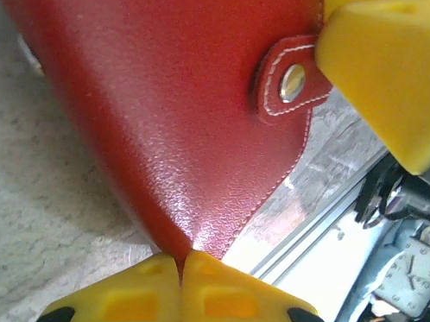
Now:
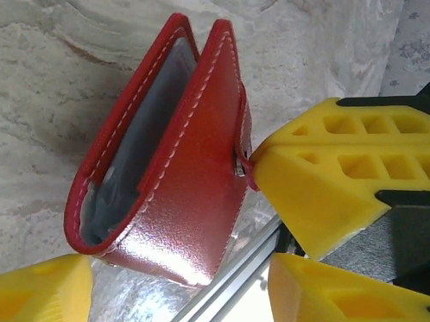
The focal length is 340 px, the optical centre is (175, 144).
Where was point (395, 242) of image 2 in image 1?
out of view
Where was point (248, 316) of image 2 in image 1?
[318, 266]
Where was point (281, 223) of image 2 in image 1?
[369, 170]
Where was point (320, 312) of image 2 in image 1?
on the gripper
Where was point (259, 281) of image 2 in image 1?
[336, 232]
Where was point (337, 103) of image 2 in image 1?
moved
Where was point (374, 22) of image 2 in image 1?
out of view
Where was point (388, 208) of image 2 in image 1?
out of view
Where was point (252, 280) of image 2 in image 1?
[330, 230]
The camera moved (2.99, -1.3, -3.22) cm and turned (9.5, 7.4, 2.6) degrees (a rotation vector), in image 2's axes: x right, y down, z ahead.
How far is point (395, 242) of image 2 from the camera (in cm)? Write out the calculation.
Match in image 1: out of view, so can't triangulate
Estimated depth ≈ 10.5 cm
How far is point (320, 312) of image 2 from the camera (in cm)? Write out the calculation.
Match in image 1: it moves with the camera, so can't triangulate
Estimated depth ≈ 6.1 cm
